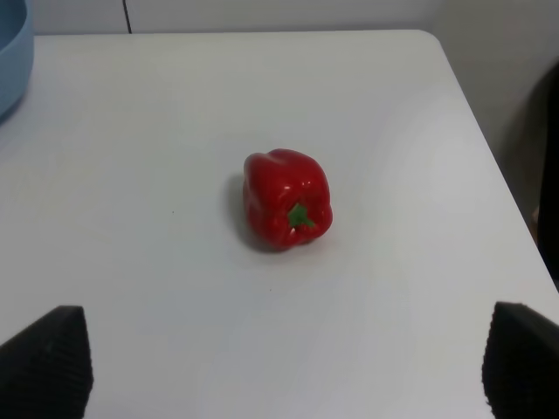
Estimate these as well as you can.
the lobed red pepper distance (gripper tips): 0.299 m
